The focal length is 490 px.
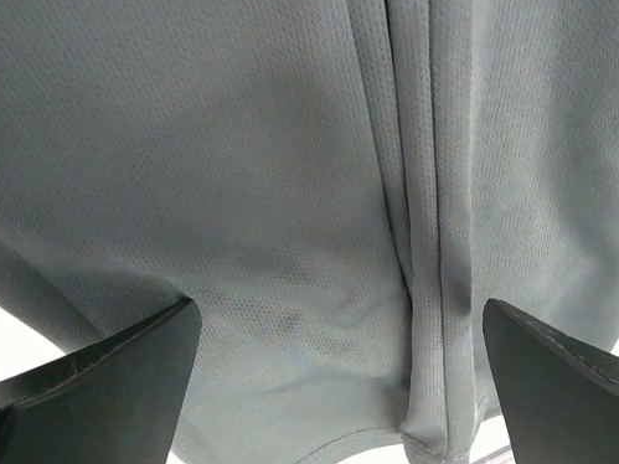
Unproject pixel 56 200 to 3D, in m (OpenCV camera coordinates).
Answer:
(-0.059, -0.007, 0.116)

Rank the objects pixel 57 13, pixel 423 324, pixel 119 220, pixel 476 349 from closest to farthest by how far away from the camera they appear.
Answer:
1. pixel 57 13
2. pixel 119 220
3. pixel 423 324
4. pixel 476 349

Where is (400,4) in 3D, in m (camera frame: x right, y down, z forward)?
(0.019, -0.047, 0.100)

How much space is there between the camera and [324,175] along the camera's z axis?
124mm

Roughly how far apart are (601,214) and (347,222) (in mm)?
87

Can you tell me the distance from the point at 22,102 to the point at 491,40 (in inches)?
4.16

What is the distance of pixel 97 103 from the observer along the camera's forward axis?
108 millimetres

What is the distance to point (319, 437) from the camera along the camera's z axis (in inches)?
8.12

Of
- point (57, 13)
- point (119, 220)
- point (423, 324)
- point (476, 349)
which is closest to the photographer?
point (57, 13)

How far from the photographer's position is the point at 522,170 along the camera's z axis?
137 millimetres

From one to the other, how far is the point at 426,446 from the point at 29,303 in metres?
0.165

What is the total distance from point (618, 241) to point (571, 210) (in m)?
0.026

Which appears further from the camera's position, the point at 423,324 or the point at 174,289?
the point at 423,324

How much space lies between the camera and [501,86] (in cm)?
12.2

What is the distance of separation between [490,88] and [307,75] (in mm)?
48

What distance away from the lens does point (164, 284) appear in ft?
0.440

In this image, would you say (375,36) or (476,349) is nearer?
(375,36)

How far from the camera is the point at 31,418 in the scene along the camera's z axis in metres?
0.072

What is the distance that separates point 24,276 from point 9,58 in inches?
2.14

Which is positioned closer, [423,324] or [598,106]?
[598,106]

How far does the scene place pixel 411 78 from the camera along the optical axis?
109mm

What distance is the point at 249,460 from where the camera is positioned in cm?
19.9

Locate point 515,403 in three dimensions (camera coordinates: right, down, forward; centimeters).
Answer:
(5.2, 4.4, 11.6)
